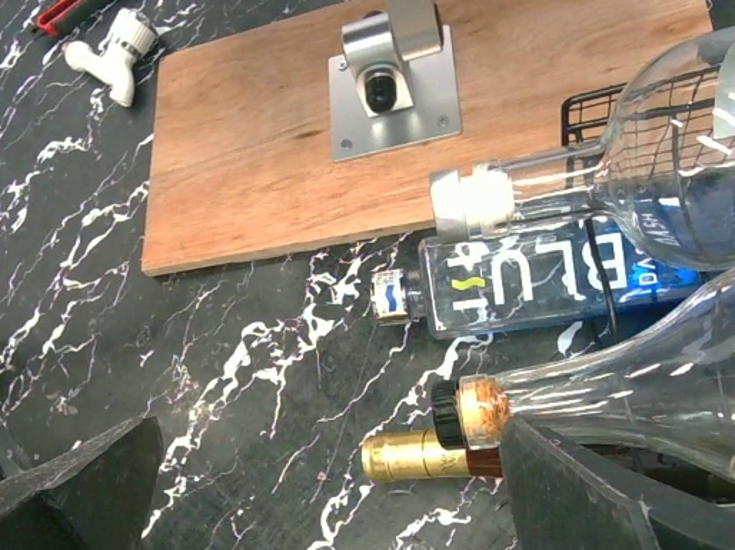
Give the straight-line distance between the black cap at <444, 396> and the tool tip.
104 mm.
